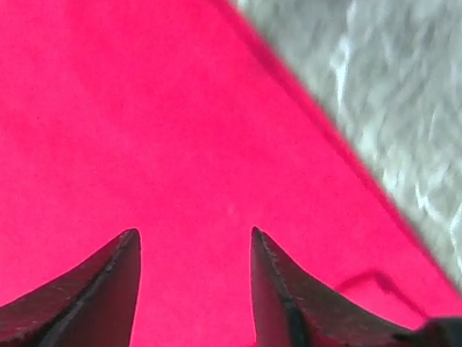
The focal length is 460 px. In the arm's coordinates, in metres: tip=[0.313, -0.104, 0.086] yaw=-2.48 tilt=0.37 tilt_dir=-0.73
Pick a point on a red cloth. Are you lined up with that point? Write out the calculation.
Red cloth: pixel (108, 100)
Where the gripper would land: (211, 146)
Offset right in the picture ~ -0.046 m
Offset up in the picture ~ 0.022 m
Picture right, in the arm's axes = (cos(yaw), sin(yaw)) = (cos(-2.48), sin(-2.48)) = (-0.789, -0.614)
Picture up, in the arm's axes = (-sin(yaw), cos(yaw)) = (0.614, -0.789)
Move = offset right * picture right + offset up * picture up = -0.046 * (-0.789, -0.614) + 0.022 * (0.614, -0.789) = (0.050, 0.011) m
Goal = tip + move = (0.313, -0.104) + (0.050, 0.011) = (0.363, -0.093) m
Length of the move = sqrt(0.050**2 + 0.011**2) = 0.051 m
Lined up (within 0.02 m)? 0.051 >= 0.02, so no
